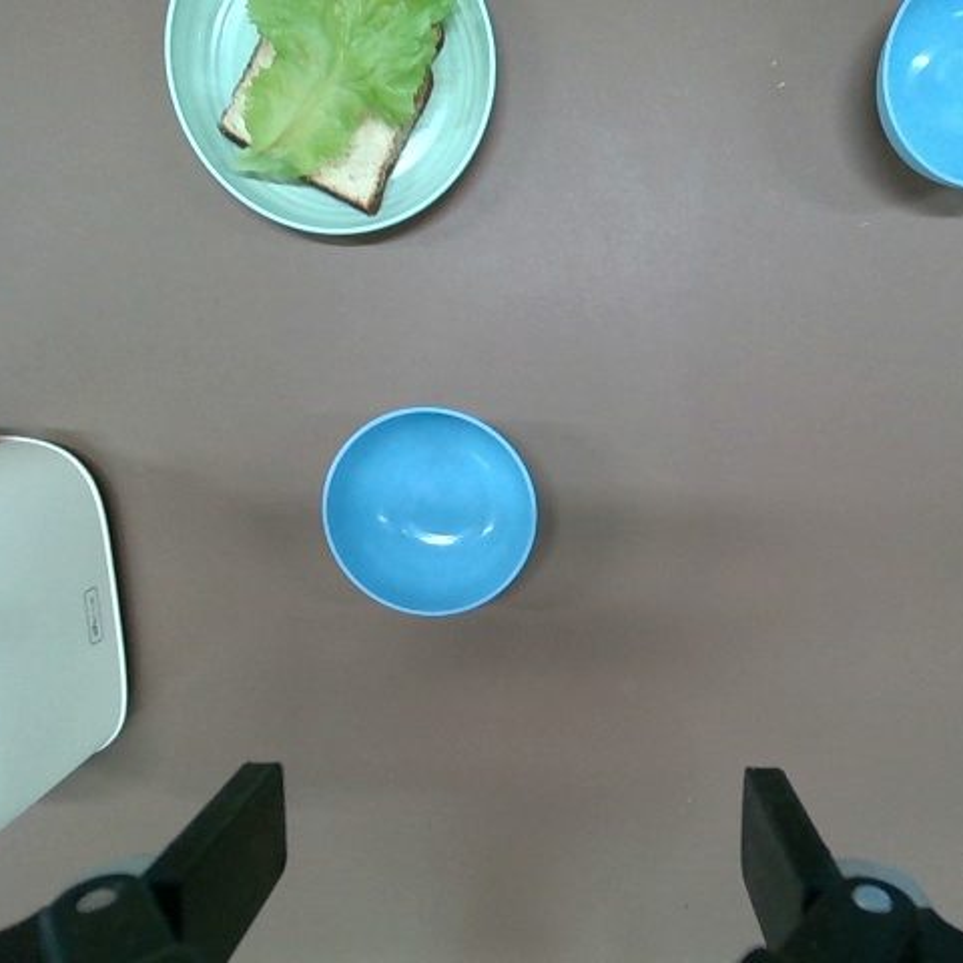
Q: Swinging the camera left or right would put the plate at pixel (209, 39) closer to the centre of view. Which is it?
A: left
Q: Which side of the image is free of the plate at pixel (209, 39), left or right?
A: right
